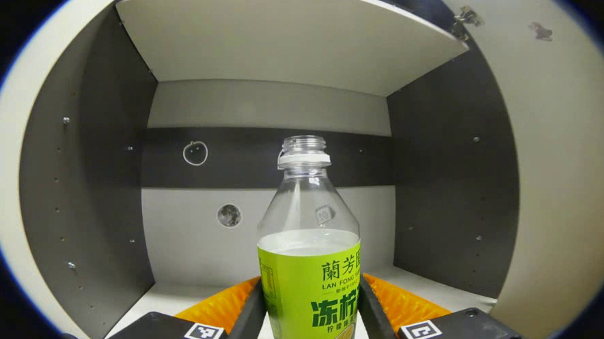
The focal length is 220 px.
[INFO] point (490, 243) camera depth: 19.6 centimeters
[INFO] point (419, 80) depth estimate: 34.2 centimeters
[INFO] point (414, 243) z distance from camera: 34.8 centimeters
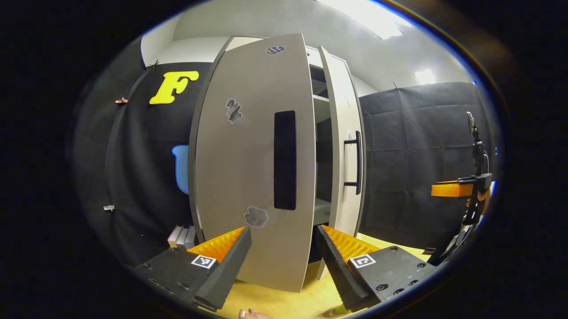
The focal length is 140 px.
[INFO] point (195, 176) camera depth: 26.1 centimeters
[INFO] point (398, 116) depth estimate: 82.3 centimeters
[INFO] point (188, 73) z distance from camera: 63.3 centimeters
